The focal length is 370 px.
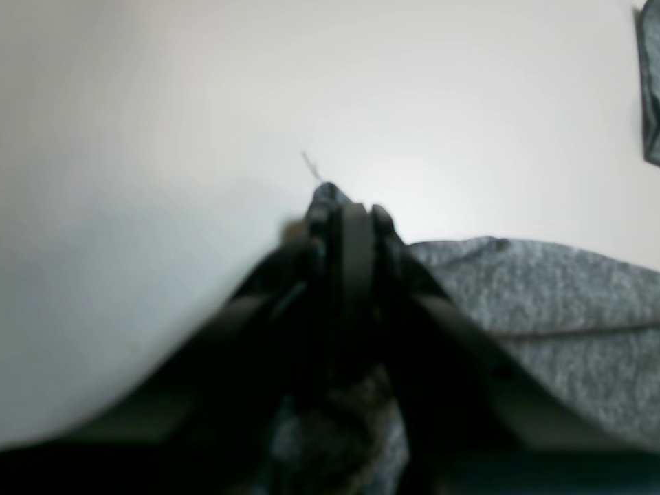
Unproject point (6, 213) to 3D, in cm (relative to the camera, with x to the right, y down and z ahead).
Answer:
(-9.9, -1.0, 11.7)

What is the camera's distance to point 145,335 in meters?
0.111

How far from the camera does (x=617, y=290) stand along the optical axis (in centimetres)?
13.9

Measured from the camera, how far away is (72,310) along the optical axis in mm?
111

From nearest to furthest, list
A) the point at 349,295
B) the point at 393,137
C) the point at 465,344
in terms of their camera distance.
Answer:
the point at 465,344, the point at 349,295, the point at 393,137

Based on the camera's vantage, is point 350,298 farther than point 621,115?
No

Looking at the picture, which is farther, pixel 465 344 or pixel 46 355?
pixel 46 355

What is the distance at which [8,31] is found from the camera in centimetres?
13.8

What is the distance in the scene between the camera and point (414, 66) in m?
0.163

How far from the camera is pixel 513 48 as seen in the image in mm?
177

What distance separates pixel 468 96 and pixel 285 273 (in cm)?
12.5

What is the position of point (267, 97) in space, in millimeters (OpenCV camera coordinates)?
(-24, -58, 146)

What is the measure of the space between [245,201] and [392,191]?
5.4 cm

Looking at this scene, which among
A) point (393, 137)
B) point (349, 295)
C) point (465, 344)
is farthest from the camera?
point (393, 137)

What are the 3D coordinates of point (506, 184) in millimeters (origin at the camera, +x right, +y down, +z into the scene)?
(72, -26, 150)

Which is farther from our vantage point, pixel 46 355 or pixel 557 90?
pixel 557 90

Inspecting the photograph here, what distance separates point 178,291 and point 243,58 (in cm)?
9.6

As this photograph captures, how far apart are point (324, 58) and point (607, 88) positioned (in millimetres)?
141

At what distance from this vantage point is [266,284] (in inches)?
3.41

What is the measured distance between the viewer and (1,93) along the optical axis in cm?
13.0

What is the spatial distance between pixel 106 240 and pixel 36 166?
0.115 ft

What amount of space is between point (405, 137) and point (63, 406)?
0.469 ft

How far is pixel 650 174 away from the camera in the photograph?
0.164m
